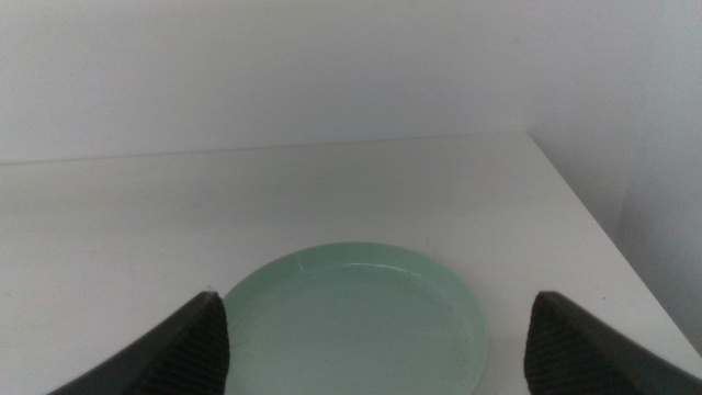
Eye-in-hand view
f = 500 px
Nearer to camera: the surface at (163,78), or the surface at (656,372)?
The surface at (656,372).

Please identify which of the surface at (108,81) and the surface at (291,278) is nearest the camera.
The surface at (291,278).

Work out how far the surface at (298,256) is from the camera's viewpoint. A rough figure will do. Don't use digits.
Forty centimetres.

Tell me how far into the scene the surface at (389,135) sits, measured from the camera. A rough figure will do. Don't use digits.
Sixty-five centimetres.

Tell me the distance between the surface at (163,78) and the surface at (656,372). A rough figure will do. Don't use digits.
Sixty-two centimetres.

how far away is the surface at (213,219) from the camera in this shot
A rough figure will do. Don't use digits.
Fifty centimetres.

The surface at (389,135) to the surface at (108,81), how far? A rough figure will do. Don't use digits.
Thirty-six centimetres.

